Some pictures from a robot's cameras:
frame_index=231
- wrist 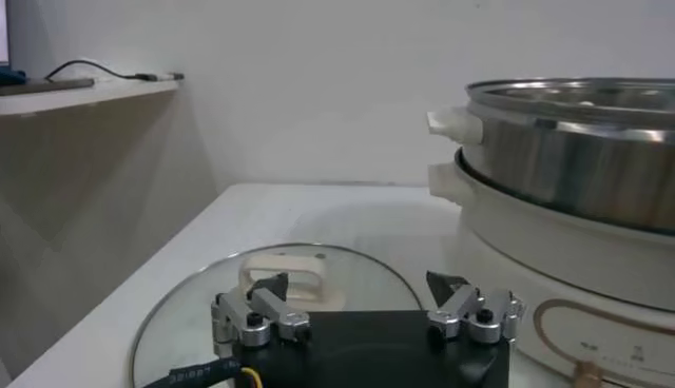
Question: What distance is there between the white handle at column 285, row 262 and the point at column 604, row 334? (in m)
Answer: 0.258

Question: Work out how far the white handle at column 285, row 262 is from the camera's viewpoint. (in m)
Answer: 0.328

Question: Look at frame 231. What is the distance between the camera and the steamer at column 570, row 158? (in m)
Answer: 0.227

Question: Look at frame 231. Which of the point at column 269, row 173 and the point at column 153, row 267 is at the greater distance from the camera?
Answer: point at column 269, row 173

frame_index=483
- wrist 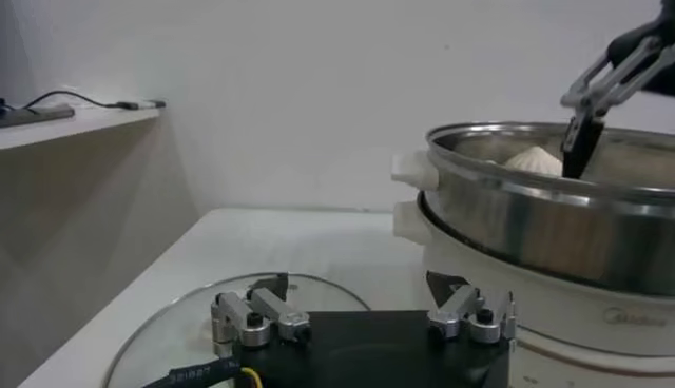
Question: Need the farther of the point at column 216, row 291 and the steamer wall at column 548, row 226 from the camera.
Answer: point at column 216, row 291

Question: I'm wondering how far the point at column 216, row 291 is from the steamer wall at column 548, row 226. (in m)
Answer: 0.402

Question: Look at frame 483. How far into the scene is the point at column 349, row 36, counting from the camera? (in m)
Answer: 0.624

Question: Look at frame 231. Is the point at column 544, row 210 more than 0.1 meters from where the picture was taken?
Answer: Yes

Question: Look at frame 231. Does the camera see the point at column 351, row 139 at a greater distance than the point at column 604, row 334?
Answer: Yes

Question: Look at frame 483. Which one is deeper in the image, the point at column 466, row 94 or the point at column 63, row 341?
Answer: point at column 63, row 341

